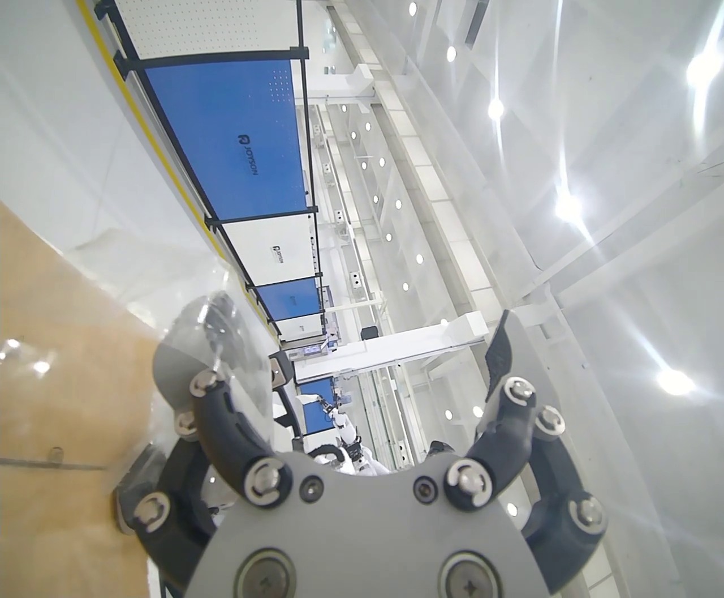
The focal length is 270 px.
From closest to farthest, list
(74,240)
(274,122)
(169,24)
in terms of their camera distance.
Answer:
(74,240) < (169,24) < (274,122)

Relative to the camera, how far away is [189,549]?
0.06 meters

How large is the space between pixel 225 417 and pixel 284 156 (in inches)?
105.74

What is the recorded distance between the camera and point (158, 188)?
1.85 meters

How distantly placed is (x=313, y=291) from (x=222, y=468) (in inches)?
172.13

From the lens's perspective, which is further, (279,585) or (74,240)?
(74,240)

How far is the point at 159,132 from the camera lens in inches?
76.19

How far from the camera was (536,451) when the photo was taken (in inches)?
3.01

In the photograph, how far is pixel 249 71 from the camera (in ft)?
5.67

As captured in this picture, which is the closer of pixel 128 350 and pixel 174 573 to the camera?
pixel 174 573

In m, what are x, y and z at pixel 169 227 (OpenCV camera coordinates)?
(-1.483, -0.533, 1.949)

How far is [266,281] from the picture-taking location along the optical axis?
3.82m

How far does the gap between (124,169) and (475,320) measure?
4.77 meters

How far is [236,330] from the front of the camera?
0.328 ft

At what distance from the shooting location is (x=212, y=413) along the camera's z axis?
0.07m

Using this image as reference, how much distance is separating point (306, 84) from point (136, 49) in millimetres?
1055

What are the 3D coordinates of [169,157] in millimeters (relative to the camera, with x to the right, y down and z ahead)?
(-1578, -1113, 2040)

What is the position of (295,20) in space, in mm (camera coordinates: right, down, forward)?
(-461, -1721, 1559)

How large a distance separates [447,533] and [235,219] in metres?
3.21

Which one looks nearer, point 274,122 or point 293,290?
point 274,122

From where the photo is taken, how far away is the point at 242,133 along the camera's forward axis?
207.9 centimetres

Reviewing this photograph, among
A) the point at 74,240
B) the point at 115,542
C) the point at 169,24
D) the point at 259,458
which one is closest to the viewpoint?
the point at 259,458

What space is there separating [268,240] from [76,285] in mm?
3222
